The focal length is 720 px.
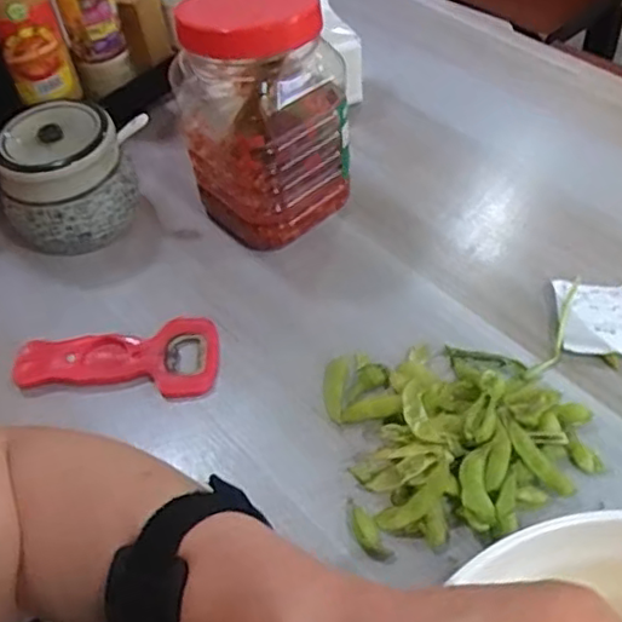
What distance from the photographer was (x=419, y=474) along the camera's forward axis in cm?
39.4

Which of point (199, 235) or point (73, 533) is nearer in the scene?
point (73, 533)

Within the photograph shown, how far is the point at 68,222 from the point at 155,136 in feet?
0.552

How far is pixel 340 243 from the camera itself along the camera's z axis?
532 millimetres

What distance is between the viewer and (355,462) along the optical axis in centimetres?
41.8

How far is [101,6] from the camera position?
22.42 inches

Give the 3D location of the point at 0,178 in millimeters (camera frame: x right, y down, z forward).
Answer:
(-207, -88, 483)

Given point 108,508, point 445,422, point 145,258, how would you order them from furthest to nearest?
point 145,258, point 445,422, point 108,508

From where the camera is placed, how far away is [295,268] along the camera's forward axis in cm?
52.1

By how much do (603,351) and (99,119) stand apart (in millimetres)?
365

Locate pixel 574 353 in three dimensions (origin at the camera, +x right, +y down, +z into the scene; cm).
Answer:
(16.4, 2.7, 45.0)

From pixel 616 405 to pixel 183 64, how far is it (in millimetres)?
342

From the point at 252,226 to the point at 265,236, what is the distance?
1.2cm

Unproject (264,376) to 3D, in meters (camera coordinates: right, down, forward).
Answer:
(-0.029, 0.042, 0.464)

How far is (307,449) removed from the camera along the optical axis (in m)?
0.432

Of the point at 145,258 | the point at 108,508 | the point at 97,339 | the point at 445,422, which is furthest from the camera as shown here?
the point at 145,258

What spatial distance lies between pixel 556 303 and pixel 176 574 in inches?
12.20

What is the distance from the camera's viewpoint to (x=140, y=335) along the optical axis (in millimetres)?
481

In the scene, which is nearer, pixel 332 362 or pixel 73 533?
pixel 73 533

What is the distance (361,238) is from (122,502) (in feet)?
0.974

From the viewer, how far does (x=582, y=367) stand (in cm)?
44.6

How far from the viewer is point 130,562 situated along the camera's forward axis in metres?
0.277

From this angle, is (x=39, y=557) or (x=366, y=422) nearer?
(x=39, y=557)
